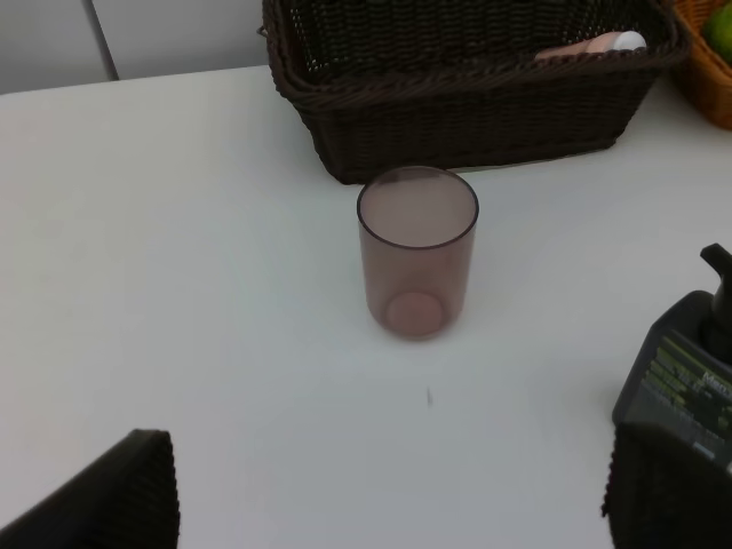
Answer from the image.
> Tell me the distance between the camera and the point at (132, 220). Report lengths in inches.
21.2 in.
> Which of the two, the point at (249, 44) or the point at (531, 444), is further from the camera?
The point at (249, 44).
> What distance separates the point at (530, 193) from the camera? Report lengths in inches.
21.4 in.
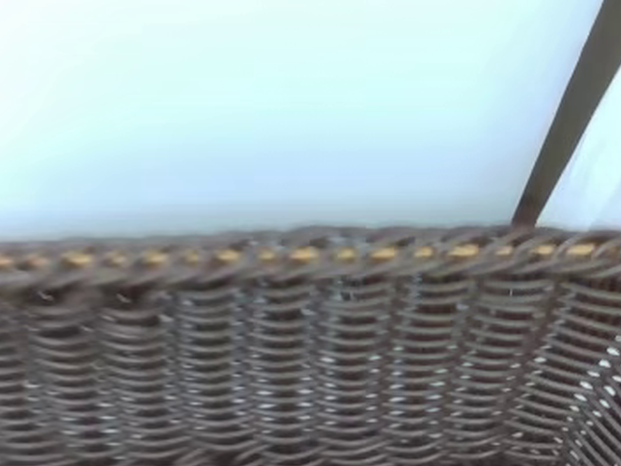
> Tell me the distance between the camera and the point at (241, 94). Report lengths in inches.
12.5 in.
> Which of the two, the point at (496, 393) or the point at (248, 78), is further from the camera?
The point at (496, 393).
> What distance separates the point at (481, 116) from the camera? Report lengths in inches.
13.3 in.
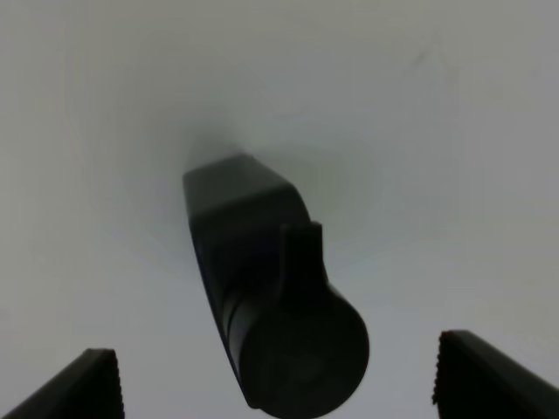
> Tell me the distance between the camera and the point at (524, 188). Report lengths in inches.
11.2 in.
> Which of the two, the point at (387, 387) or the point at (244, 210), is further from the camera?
The point at (387, 387).
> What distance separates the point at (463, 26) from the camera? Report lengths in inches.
10.0 in.
